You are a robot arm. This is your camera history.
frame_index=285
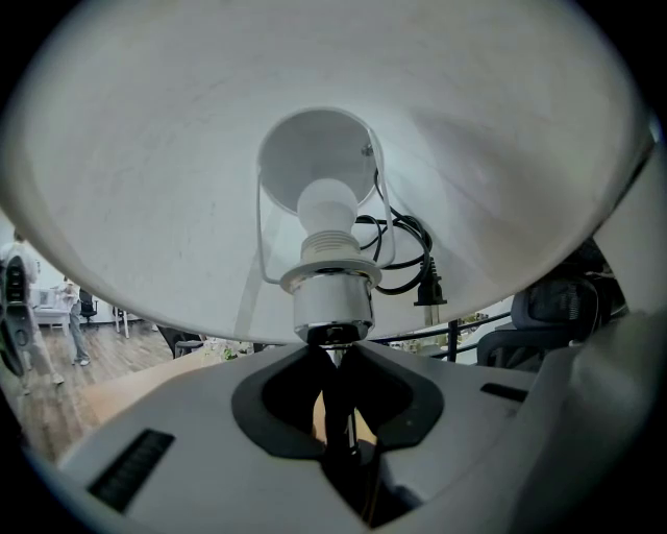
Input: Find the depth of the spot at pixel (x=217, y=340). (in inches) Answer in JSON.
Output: {"result_in": 24.4}
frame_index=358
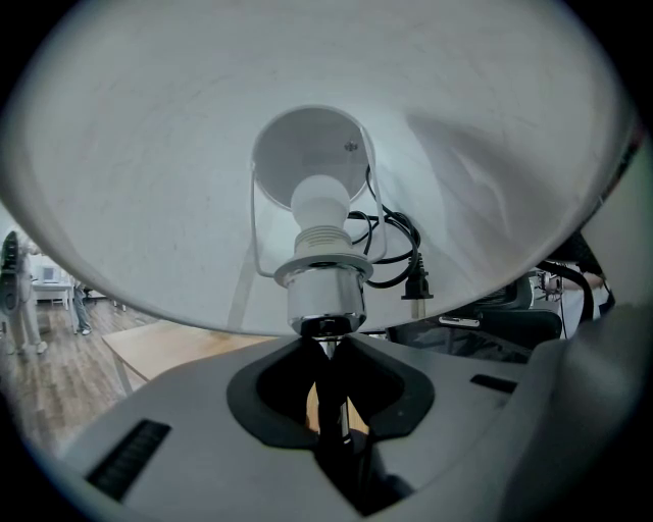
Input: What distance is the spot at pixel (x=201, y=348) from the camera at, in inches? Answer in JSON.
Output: {"result_in": 21.4}
